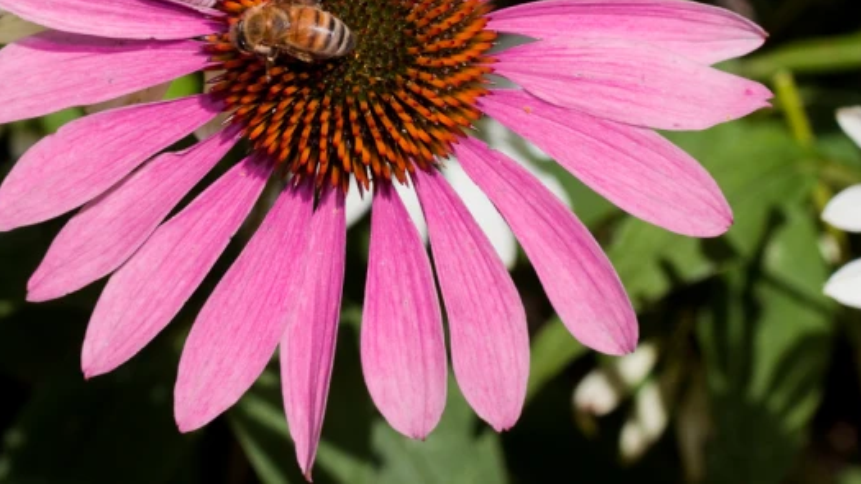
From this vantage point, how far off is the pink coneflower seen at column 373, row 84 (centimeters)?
about 20.5 cm
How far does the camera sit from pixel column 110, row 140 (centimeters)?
about 19.8 cm
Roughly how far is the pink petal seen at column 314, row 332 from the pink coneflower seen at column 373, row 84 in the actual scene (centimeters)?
about 2.7 cm
